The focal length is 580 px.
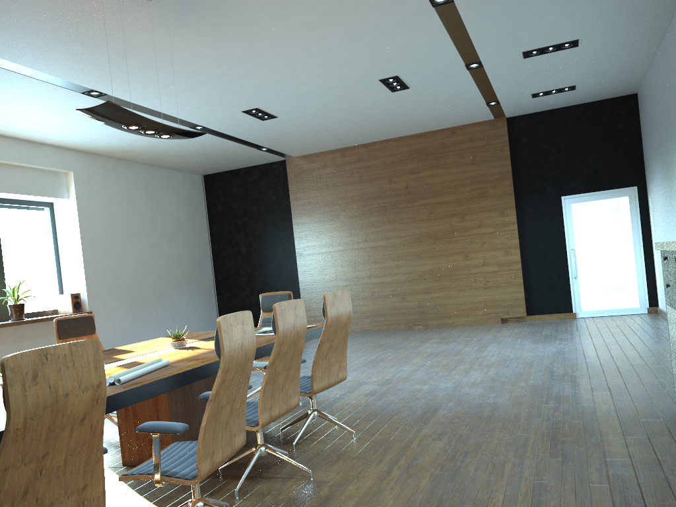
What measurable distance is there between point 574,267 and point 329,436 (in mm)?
7254

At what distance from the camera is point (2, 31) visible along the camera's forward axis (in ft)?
17.1

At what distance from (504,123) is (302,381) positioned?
25.0 ft

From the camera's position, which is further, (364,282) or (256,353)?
(364,282)

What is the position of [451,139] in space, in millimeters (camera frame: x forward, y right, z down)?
(10875, 2105, -2620)

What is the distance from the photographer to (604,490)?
3010 millimetres

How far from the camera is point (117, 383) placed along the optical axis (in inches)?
122

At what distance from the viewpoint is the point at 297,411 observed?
18.0ft

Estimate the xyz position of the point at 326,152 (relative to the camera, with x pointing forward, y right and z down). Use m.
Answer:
(11.78, -0.23, -2.57)

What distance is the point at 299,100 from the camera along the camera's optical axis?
322 inches

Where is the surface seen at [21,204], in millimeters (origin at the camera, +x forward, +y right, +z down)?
(9141, -4948, -1181)

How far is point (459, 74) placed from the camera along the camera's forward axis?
7.80 m

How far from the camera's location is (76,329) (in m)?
5.52

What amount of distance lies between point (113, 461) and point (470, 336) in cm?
630

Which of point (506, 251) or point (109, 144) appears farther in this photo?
point (506, 251)

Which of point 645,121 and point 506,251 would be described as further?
point 506,251

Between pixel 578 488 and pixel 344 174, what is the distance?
924 centimetres

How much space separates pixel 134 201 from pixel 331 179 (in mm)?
3797

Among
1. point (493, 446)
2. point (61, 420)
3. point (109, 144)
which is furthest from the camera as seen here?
point (109, 144)

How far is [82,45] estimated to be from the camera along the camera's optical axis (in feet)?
18.6

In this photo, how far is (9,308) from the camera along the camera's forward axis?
8.39 m

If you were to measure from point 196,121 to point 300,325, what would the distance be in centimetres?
595

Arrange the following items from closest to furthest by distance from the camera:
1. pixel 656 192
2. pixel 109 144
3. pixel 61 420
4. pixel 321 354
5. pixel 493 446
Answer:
pixel 61 420
pixel 493 446
pixel 321 354
pixel 656 192
pixel 109 144
